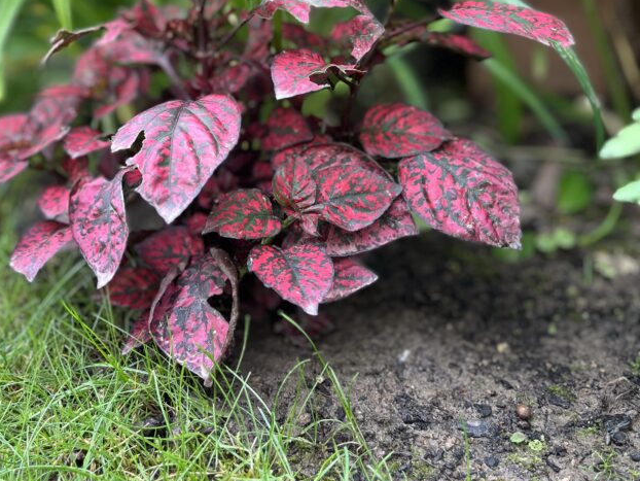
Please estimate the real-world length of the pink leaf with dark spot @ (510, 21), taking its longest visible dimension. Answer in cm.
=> About 6.1 centimeters
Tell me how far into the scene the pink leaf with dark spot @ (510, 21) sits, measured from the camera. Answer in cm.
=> About 55.1 centimeters
